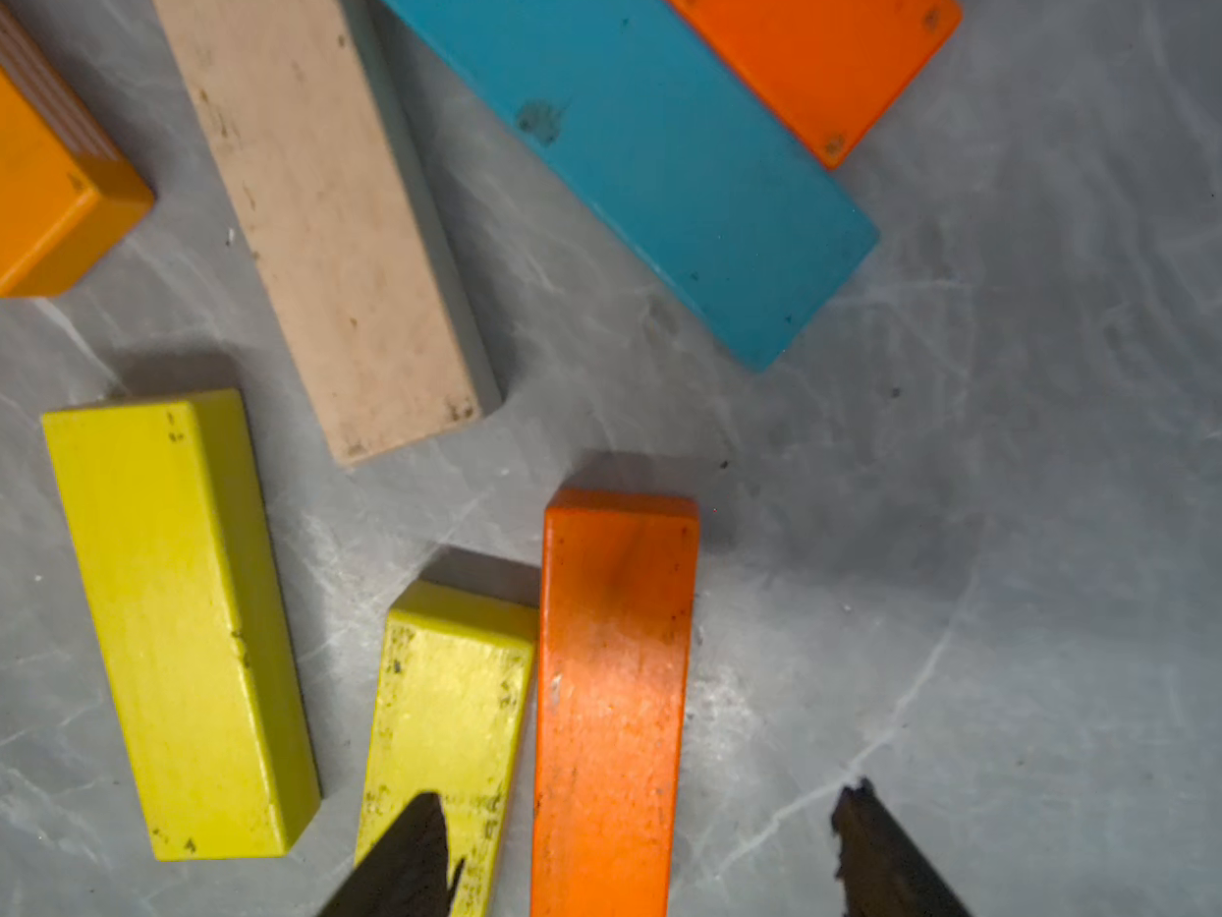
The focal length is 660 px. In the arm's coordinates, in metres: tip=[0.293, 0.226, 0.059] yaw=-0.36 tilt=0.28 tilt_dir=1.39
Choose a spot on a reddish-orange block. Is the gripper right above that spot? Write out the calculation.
Reddish-orange block: at (609, 715)
Going straight down, the gripper lands at: (659, 701)
Offset right in the picture ≈ -0.010 m
Offset up in the picture ≈ -0.004 m
Picture right, in the arm's axes = (cos(yaw), sin(yaw)) = (cos(-0.36), sin(-0.36)) = (0.936, -0.352)
Picture up, in the arm's axes = (-sin(yaw), cos(yaw)) = (0.352, 0.936)
Move = offset right × picture right + offset up × picture up = -0.010 × (0.936, -0.352) + (-0.004) × (0.352, 0.936) = (-0.011, 0.000) m
New position = tip + move = (0.293, 0.226) + (-0.011, 0.000) = (0.282, 0.226) m
Length of the move = √((-0.011)² + 0.000²) = 0.011 m
Lined up (within 0.02 m)? 0.011 < 0.02, so yes
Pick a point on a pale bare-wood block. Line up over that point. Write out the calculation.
Pale bare-wood block: at (305, 164)
Going straight down, the gripper lands at: (659, 701)
Offset right in the picture ≈ -0.061 m
Offset up in the picture ≈ 0.091 m
Picture right, in the arm's axes = (cos(yaw), sin(yaw)) = (cos(-0.36), sin(-0.36)) = (0.936, -0.352)
Picture up, in the arm's axes = (-sin(yaw), cos(yaw)) = (0.352, 0.936)
Move = offset right × picture right + offset up × picture up = -0.061 × (0.936, -0.352) + 0.091 × (0.352, 0.936) = (-0.025, 0.107) m
New position = tip + move = (0.293, 0.226) + (-0.025, 0.107) = (0.268, 0.333) m
Length of the move = √((-0.025)² + 0.107²) = 0.110 m
Already lined up (within 0.02 m)? 0.110 ≥ 0.02, so no
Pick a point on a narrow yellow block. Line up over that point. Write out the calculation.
Narrow yellow block: at (452, 685)
Going straight down, the gripper lands at: (659, 701)
Offset right in the picture ≈ -0.040 m
Offset up in the picture ≈ 0.002 m
Picture right, in the arm's axes = (cos(yaw), sin(yaw)) = (cos(-0.36), sin(-0.36)) = (0.936, -0.352)
Picture up, in the arm's axes = (-sin(yaw), cos(yaw)) = (0.352, 0.936)
Move = offset right × picture right + offset up × picture up = -0.040 × (0.936, -0.352) + 0.002 × (0.352, 0.936) = (-0.037, 0.016) m
New position = tip + move = (0.293, 0.226) + (-0.037, 0.016) = (0.256, 0.242) m
Length of the move = √((-0.037)² + 0.016²) = 0.040 m
Already lined up (within 0.02 m)? 0.040 ≥ 0.02, so no
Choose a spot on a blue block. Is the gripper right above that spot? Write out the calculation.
Blue block: at (609, 110)
Going straight down, the gripper lands at: (659, 701)
Offset right in the picture ≈ -0.009 m
Offset up in the picture ≈ 0.098 m
Picture right, in the arm's axes = (cos(yaw), sin(yaw)) = (cos(-0.36), sin(-0.36)) = (0.936, -0.352)
Picture up, in the arm's axes = (-sin(yaw), cos(yaw)) = (0.352, 0.936)
Move = offset right × picture right + offset up × picture up = -0.009 × (0.936, -0.352) + 0.098 × (0.352, 0.936) = (0.026, 0.095) m
New position = tip + move = (0.293, 0.226) + (0.026, 0.095) = (0.319, 0.321) m
Length of the move = √(0.026² + 0.095²) = 0.098 m
Lined up (within 0.02 m)? 0.098 ≥ 0.02, so no
